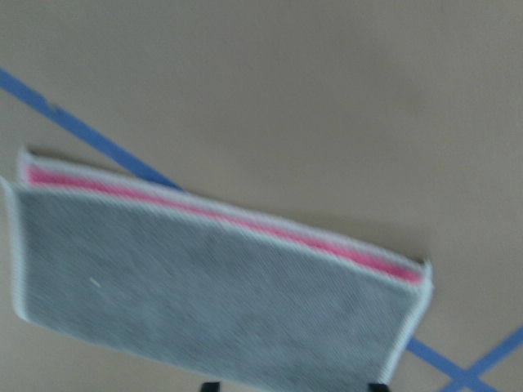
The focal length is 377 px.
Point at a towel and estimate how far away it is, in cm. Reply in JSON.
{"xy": [212, 294], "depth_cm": 23.0}
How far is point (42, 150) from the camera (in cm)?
21.3
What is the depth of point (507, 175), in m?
0.19
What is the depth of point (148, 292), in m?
0.24
